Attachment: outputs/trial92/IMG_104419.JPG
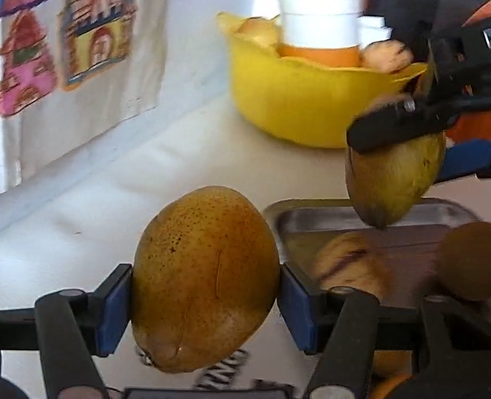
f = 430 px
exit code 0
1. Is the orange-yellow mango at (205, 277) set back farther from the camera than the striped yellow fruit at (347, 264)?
no
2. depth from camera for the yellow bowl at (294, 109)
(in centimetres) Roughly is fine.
38
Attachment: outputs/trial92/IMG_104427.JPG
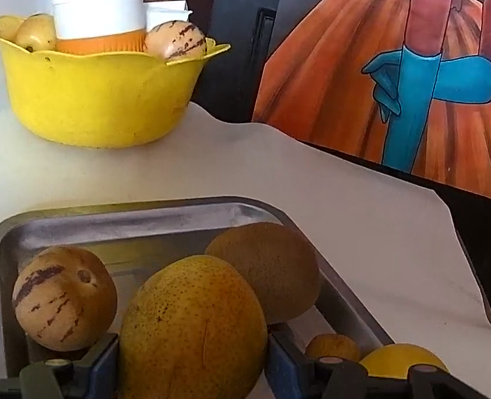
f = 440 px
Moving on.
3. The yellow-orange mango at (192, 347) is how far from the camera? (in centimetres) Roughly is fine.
12
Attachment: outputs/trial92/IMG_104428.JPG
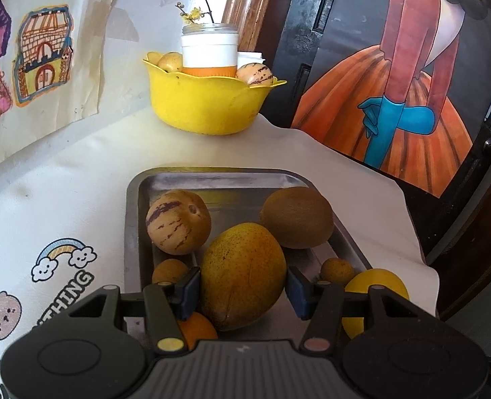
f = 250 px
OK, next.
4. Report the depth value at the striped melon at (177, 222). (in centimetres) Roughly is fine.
16
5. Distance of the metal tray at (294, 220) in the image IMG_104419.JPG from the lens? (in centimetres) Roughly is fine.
31
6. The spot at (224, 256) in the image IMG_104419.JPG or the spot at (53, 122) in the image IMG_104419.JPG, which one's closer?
spot at (224, 256) in the image IMG_104419.JPG
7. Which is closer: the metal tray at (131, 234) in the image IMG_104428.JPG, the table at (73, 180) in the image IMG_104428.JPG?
metal tray
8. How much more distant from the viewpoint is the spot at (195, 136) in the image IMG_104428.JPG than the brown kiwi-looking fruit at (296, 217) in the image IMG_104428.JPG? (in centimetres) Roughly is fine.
15
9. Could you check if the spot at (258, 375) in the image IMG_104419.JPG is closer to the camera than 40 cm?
yes
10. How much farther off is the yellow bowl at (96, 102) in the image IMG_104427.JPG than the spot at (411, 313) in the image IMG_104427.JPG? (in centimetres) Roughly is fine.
4
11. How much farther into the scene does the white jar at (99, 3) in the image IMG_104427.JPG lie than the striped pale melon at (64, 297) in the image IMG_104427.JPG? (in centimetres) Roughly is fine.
14
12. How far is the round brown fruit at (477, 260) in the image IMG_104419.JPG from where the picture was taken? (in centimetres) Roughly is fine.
25
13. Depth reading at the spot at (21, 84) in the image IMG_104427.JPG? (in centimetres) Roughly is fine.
31
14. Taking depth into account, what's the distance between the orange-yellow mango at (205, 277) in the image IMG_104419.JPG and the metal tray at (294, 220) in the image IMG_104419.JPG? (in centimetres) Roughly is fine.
19
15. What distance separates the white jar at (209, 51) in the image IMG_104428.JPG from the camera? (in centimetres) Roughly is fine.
29
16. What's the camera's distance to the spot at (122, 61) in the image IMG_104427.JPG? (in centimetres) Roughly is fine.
29
